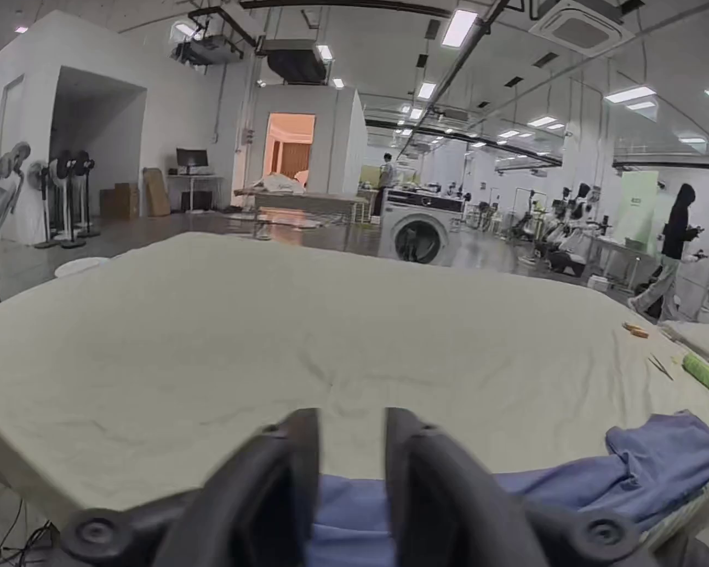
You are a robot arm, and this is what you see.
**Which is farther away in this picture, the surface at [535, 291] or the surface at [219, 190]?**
The surface at [219, 190].

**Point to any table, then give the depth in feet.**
[222, 358], 1.5 ft

